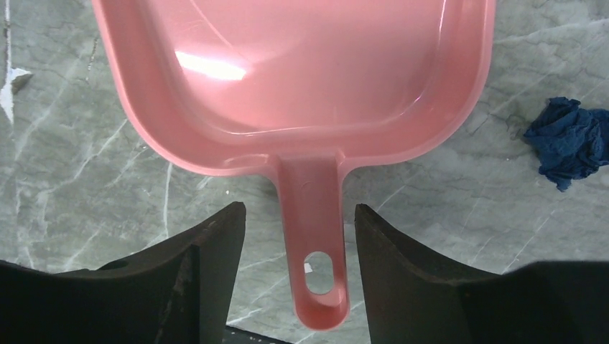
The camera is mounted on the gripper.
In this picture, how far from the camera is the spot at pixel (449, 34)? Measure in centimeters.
around 13.0 centimetres
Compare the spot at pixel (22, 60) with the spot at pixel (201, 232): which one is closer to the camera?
the spot at pixel (201, 232)
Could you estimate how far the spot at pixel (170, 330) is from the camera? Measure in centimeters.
around 7.4 centimetres
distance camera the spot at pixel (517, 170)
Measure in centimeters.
around 16.0 centimetres
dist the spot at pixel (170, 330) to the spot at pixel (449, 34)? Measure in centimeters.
around 14.5 centimetres
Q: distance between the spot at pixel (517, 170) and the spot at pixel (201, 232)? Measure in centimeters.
around 15.5 centimetres
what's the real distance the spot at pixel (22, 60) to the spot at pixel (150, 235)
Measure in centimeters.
around 10.6 centimetres
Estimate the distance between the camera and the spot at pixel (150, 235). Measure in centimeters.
around 18.5 centimetres
